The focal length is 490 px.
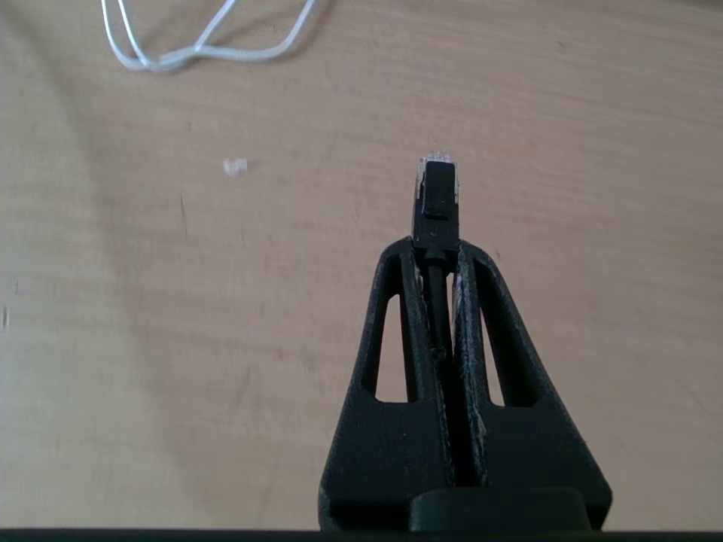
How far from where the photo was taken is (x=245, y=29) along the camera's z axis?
25.6cm

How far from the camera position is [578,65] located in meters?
0.260

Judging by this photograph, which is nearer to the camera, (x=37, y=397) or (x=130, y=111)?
(x=37, y=397)

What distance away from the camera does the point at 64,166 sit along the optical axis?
0.763 ft

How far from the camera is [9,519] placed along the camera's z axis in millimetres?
195

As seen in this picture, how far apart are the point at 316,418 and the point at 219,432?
0.132ft

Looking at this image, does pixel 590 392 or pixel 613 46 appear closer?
pixel 590 392

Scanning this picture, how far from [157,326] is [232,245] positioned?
0.047 metres

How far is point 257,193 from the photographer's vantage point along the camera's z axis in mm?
234

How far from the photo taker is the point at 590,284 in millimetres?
232

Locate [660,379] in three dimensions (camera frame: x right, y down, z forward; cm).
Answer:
(14.1, 5.1, 22.3)

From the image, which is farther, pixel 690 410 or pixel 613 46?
pixel 613 46

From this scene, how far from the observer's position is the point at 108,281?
8.70 inches

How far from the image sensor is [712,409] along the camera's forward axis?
221 mm

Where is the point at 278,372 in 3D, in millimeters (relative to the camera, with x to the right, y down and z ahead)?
(-36, 44, 215)

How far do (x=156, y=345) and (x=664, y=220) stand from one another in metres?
0.250

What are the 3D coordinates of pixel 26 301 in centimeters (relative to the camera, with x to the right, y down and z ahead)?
(-14.2, 1.3, 21.7)

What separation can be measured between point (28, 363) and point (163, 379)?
55mm

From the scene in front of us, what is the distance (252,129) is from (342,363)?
121mm

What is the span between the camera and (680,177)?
249mm
